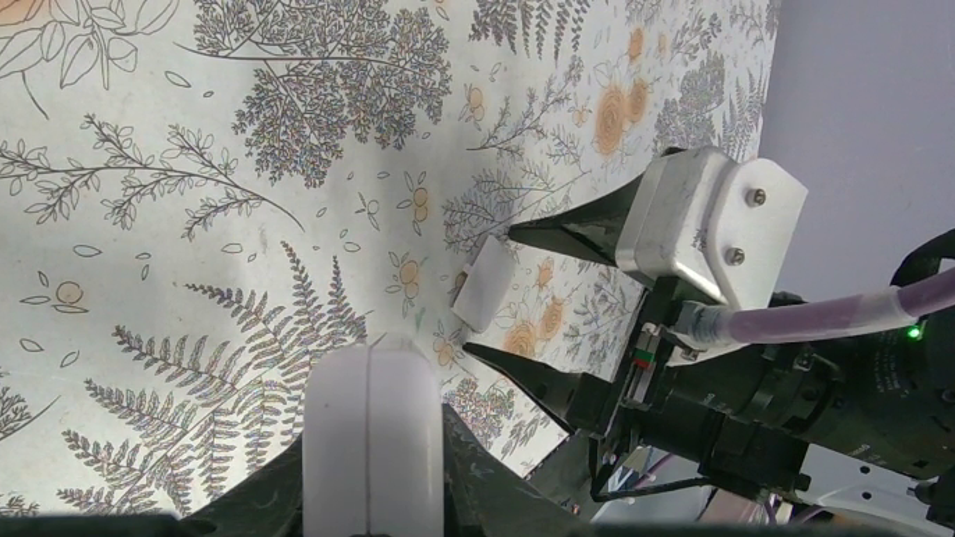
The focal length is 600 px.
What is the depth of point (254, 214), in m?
0.226
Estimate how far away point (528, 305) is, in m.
0.388
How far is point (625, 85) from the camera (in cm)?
41.3
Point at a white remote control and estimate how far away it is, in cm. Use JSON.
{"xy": [373, 418], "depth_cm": 6.7}
